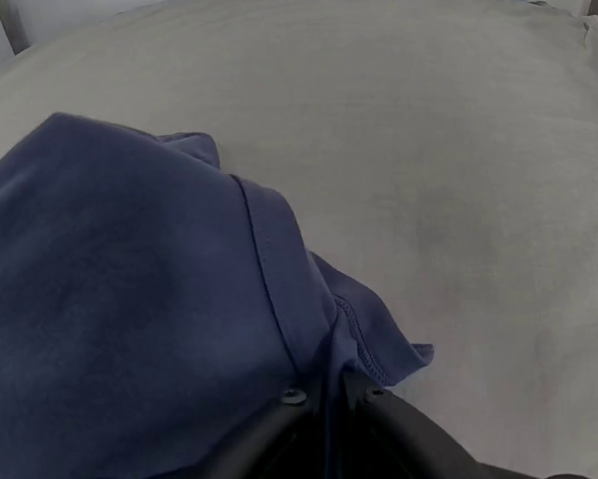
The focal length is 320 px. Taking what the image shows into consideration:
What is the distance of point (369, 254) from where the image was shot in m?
0.149

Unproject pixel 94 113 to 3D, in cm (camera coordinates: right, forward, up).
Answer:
(-22.1, 27.9, 13.1)

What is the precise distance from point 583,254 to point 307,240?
0.509 feet

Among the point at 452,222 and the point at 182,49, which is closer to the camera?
the point at 452,222

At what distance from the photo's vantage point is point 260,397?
108mm

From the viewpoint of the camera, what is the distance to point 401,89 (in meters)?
0.226

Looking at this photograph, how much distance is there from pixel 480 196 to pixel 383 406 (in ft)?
0.444

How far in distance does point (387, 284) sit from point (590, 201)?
15.2 cm

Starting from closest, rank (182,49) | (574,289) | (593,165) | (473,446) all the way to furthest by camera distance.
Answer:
(473,446), (574,289), (593,165), (182,49)

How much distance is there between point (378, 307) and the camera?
0.403ft

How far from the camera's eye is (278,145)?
202 mm

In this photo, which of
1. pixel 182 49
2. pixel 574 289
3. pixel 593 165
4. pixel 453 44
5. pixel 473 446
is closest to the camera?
pixel 473 446

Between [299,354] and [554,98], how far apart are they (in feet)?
1.000

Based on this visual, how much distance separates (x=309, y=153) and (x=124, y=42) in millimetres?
507

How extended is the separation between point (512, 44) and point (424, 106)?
9.13 inches

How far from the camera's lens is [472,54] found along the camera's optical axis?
26.3 centimetres

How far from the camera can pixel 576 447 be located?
0.080 metres

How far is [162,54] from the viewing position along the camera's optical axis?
0.348 metres

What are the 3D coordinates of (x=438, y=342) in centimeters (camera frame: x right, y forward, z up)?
(5.8, 12.1, -4.4)

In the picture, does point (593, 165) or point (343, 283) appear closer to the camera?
point (343, 283)

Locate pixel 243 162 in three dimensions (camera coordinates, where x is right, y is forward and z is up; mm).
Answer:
(-36, 197, 48)

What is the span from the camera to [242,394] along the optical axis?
0.108 m
